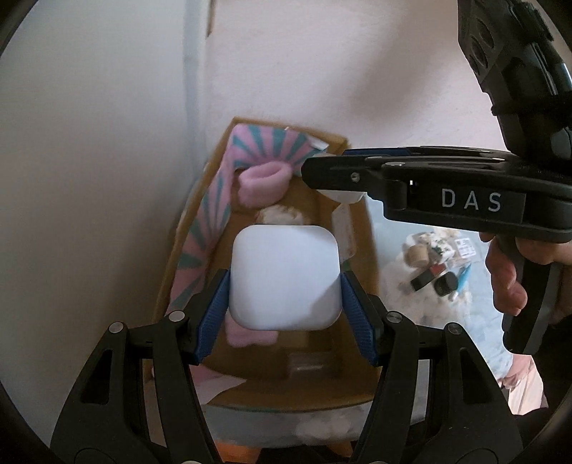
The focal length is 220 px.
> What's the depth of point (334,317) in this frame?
10.8 cm
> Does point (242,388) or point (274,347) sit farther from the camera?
Point (274,347)
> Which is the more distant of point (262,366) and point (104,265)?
Point (262,366)
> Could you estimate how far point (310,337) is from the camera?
24.8 cm
